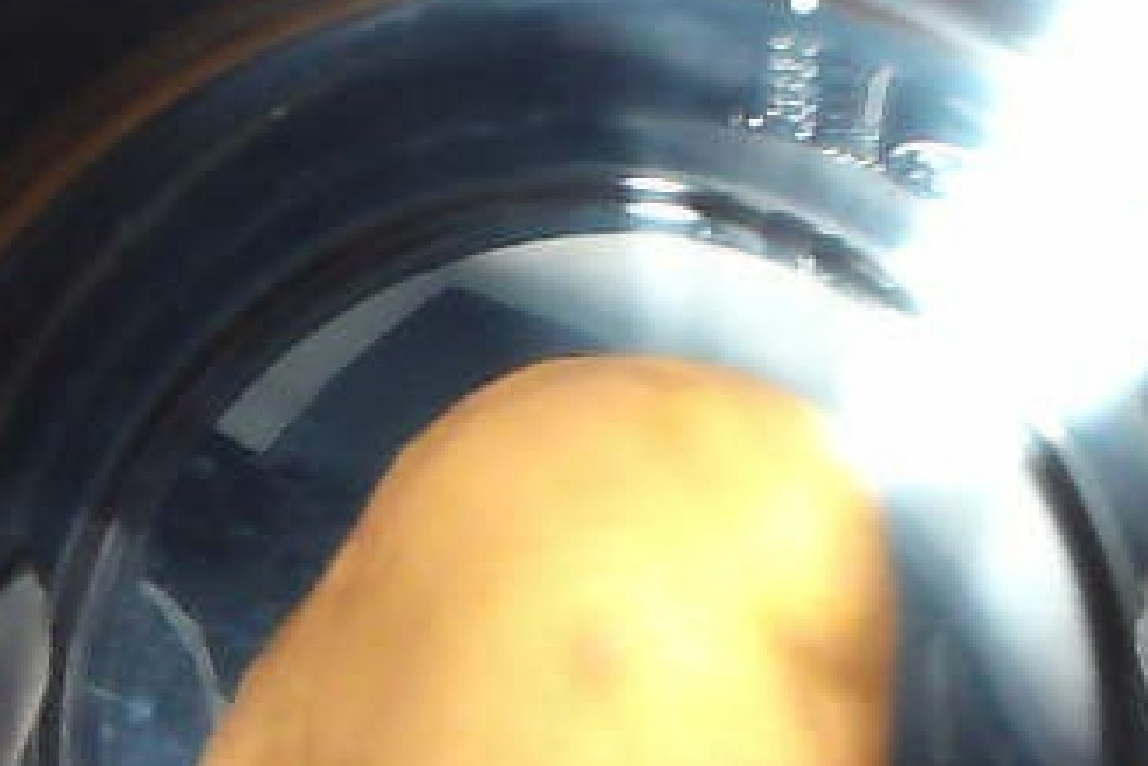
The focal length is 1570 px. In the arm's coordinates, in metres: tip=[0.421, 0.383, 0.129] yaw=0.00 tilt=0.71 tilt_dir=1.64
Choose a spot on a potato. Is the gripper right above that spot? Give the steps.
Potato: pixel (551, 753)
Where the gripper would land: (597, 582)
Gap right in the image ≈ -0.003 m
Gap up in the image ≈ -0.014 m
Image right, in the arm's axes = (cos(yaw), sin(yaw)) = (cos(0.00), sin(0.00)) = (1.000, 0.000)
Image up, in the arm's axes = (-sin(yaw), cos(yaw)) = (0.000, 1.000)
Move = gap right * image right + gap up * image up = -0.003 * (1.000, 0.000) + (-0.014) * (0.000, 1.000) = (-0.003, -0.014) m
Goal = tip + move = (0.421, 0.383) + (-0.003, -0.014) = (0.418, 0.369) m
Distance to move = sqrt((-0.003)^2 + (-0.014)^2) = 0.014 m
Lined up (within 0.02 m)? 0.014 < 0.02, so yes
